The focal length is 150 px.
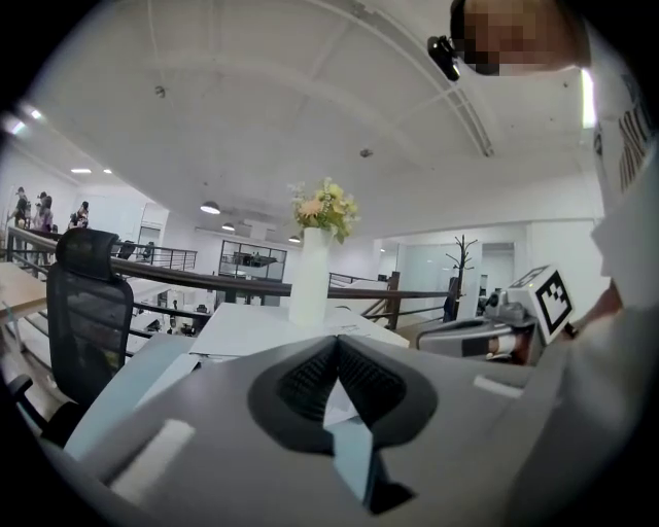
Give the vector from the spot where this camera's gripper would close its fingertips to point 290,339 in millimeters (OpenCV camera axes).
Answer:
(-89, 98, 168)

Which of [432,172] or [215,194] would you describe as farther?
[215,194]

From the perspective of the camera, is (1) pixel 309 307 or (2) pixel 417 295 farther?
(2) pixel 417 295

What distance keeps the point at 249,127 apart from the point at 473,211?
4266 millimetres

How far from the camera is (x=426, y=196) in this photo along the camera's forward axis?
2789 mm

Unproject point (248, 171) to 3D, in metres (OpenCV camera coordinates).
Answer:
(-2.129, -2.300, 3.317)

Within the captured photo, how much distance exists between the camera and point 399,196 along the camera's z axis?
10.862 ft

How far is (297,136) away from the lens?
7.862ft

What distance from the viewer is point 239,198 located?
450.2cm

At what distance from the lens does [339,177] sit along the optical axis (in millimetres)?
3542

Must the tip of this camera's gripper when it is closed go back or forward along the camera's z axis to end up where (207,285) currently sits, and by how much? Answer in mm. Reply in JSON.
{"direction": "forward", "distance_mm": 578}

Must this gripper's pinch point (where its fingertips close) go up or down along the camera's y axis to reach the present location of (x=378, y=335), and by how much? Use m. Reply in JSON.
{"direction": "down", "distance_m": 0.130}

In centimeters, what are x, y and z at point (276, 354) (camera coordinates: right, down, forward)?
(-3.0, 4.9, 7.2)

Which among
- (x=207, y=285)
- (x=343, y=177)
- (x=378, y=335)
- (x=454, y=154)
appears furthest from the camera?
(x=343, y=177)

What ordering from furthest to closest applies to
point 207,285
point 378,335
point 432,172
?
point 432,172
point 207,285
point 378,335

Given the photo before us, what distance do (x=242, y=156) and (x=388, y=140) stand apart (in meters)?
3.092

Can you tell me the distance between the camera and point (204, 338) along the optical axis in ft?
0.663

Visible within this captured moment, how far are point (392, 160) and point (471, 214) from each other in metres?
1.856

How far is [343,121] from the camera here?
2.042 metres

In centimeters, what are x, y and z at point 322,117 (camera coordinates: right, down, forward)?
(-16.2, -236.6, 199.0)

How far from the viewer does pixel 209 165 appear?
2.825 m

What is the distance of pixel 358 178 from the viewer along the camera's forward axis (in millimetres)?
3508

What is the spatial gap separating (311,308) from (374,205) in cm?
404.4

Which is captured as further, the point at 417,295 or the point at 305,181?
the point at 305,181

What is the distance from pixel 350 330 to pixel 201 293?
22.313 ft

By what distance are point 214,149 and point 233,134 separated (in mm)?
679

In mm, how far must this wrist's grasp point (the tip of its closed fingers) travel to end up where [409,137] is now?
3277
